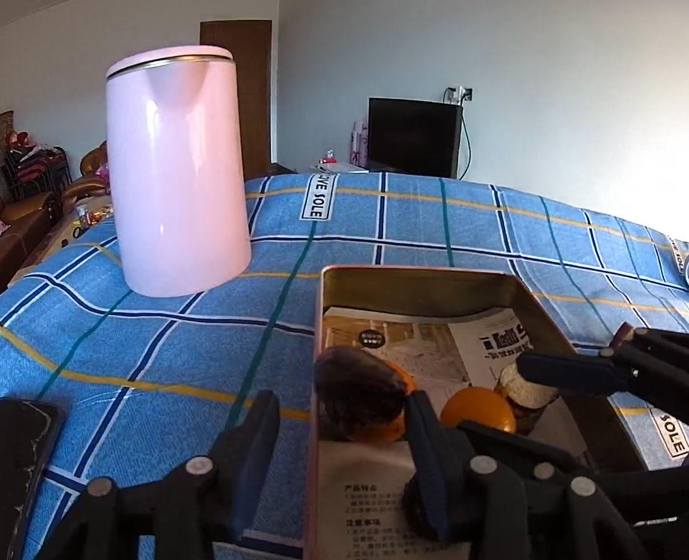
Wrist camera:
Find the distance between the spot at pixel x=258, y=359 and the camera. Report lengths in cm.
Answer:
The estimated depth of the spot at pixel x=258, y=359 from the camera is 21.7 centimetres.
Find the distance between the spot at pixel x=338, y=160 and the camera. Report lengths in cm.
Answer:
The estimated depth of the spot at pixel x=338, y=160 from the camera is 288.4 centimetres.
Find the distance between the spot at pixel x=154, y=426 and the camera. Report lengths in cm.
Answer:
The estimated depth of the spot at pixel x=154, y=426 from the camera is 15.7 centimetres.
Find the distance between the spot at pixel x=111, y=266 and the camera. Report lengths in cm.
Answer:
The estimated depth of the spot at pixel x=111, y=266 from the camera is 30.5 centimetres.
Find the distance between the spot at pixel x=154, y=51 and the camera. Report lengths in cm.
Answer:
The estimated depth of the spot at pixel x=154, y=51 from the camera is 19.4 centimetres.
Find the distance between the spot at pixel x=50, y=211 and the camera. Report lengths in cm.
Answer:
The estimated depth of the spot at pixel x=50, y=211 from the camera is 225.5 centimetres.
